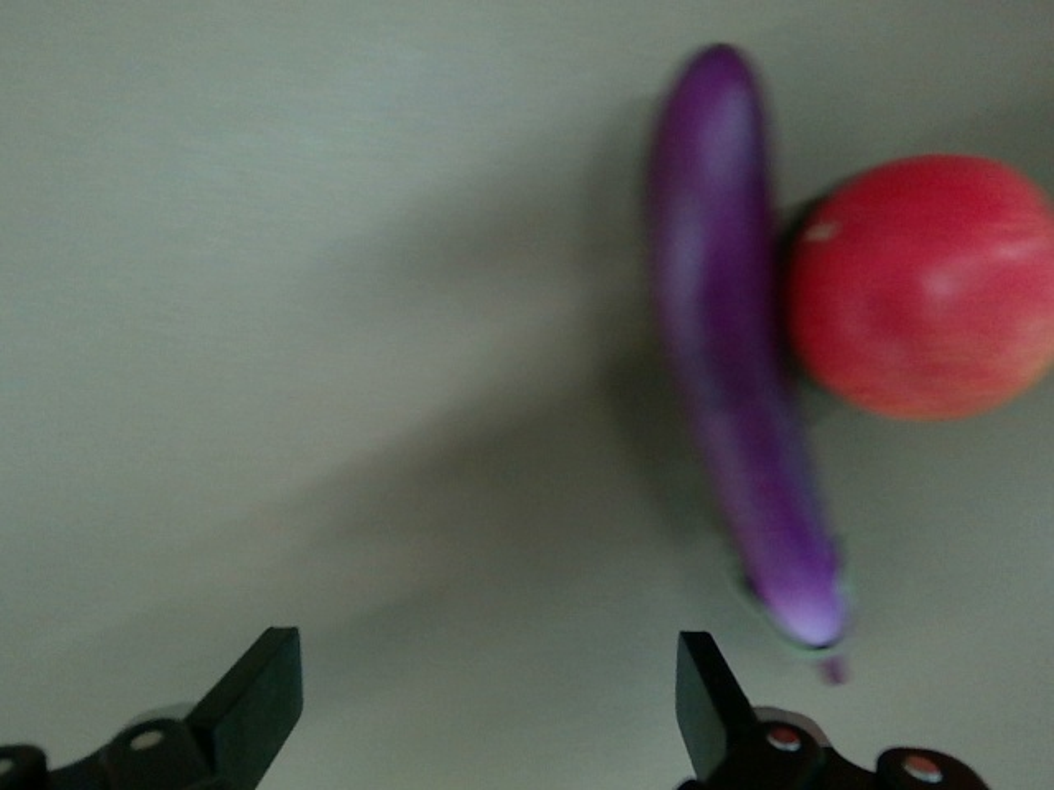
1. Which way would you flick the red fruit seen at x=919, y=283, left or right from the camera's view, to widen its gap to the eggplant?
right
2. Moving from the eggplant to the red fruit seen at x=919, y=283, does the horizontal pixel coordinate increase?
yes
